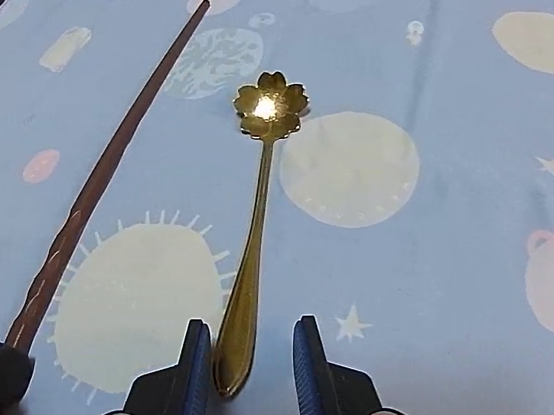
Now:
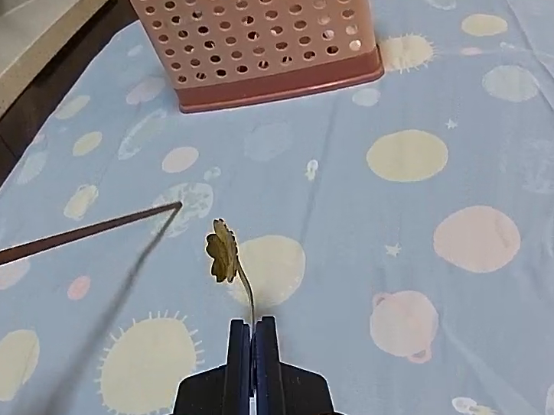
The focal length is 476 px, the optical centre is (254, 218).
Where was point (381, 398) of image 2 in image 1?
[544, 413]
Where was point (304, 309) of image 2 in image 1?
[421, 240]
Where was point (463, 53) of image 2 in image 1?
out of view
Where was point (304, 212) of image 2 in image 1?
[411, 87]
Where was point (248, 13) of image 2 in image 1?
out of view
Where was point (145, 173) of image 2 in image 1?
[161, 15]
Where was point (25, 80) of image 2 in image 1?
out of view
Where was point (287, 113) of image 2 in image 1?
out of view
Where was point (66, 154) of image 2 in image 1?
out of view
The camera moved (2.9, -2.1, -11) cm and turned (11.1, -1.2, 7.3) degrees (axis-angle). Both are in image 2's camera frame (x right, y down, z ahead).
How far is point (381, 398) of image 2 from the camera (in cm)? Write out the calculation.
Same point in image 1: (544, 413)
Lens distortion: too large to triangulate
Estimated depth ≈ 19.9 cm
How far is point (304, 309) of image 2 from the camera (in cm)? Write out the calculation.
Same point in image 1: (421, 240)
Lens distortion: too large to triangulate
Estimated depth ≈ 24.5 cm
